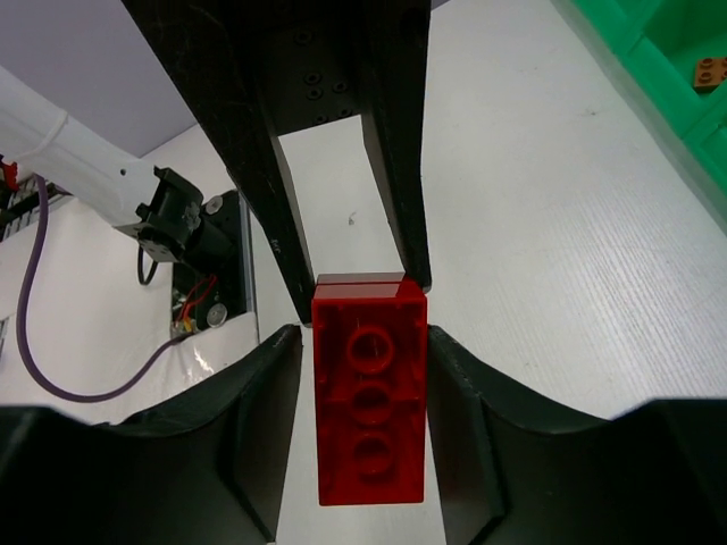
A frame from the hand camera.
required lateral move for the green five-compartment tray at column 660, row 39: right
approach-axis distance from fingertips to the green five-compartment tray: 13.7 inches
